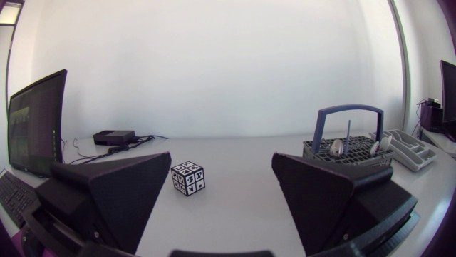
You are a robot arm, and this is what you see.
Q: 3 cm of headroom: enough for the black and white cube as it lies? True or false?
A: false
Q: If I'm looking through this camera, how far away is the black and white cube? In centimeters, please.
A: Maybe 35.1 cm.
